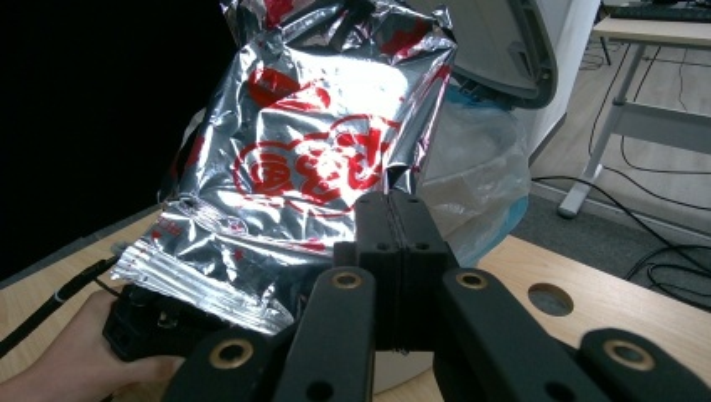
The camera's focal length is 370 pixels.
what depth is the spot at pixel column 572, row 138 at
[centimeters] Roughly 210.2 cm.
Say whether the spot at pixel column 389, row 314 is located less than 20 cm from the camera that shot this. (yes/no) Yes
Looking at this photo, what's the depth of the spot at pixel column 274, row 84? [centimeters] The depth is 16.8 cm.
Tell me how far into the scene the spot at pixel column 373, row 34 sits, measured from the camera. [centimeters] I'd say 17.5 cm.
